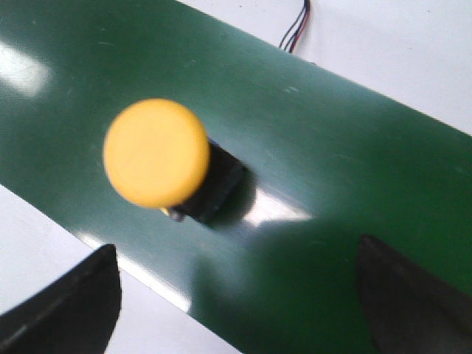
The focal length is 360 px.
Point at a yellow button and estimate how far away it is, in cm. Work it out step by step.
Location: (156, 147)
Edges: (156, 99), (156, 207)
Size in pixels = 207 - 99 = 108 px
True size ≈ 3.8 cm
Depth = focal length · true size / size in pixels = 360 · 3.8 / 108 = 12.7 cm
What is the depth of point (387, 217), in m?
0.18
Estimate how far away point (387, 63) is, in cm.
26.4
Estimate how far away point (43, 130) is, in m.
0.22
